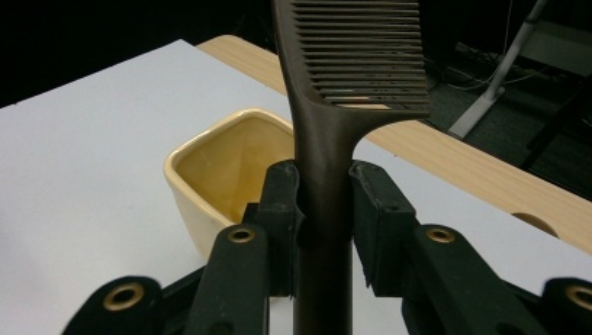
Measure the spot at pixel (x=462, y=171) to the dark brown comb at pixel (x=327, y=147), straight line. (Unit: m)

0.327 m

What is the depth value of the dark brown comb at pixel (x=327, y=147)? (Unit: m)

0.084 m

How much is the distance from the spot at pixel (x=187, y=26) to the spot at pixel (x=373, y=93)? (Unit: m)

1.272 m

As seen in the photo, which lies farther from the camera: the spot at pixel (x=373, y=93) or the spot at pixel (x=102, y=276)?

the spot at pixel (x=102, y=276)

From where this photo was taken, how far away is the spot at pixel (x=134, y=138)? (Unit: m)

0.357 m

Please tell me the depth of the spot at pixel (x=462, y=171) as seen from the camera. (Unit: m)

0.356 m

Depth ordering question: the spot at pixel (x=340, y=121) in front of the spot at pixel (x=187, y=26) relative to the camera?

yes

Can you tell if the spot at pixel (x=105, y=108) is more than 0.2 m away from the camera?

yes

